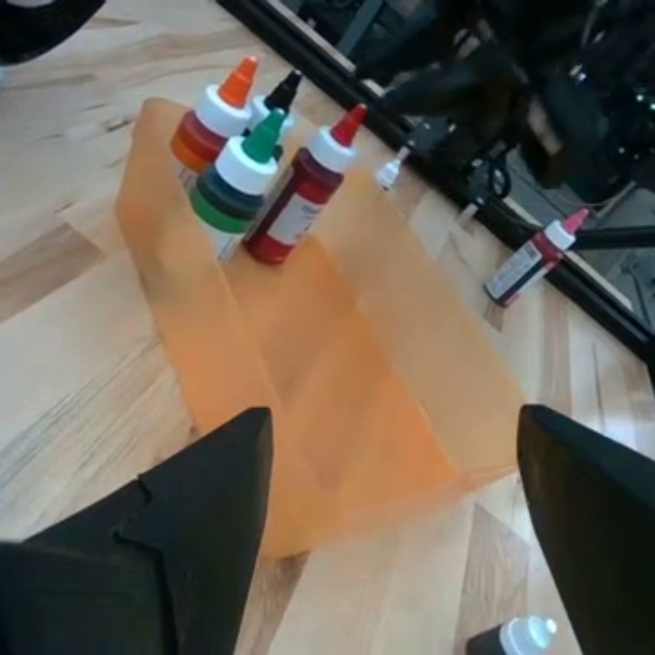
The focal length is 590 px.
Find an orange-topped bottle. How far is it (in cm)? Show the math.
Position in the image: (215, 120)
Opposite edges: (176, 161), (254, 76)
Size in the image = √((254 − 176)² + (161 − 76)²) = 115 px
Real size ≈ 6.2 cm
Distance = focal length × real size ÷ size in the image = 590 × 6.2 ÷ 115 = 31.8 cm
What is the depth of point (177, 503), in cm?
6.9
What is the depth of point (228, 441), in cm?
8.9
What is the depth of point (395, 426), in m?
0.38
